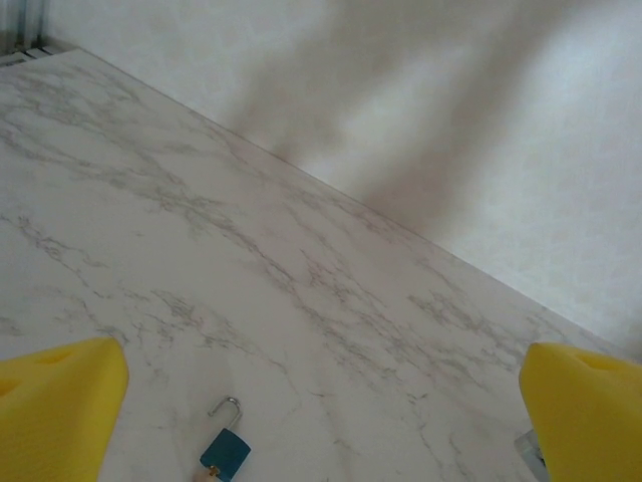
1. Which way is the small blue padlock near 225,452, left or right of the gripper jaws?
That's left.
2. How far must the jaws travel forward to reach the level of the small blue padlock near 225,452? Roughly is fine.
9 centimeters ahead.
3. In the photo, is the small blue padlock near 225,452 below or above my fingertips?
The small blue padlock near 225,452 appears below the fingertips in the photo.
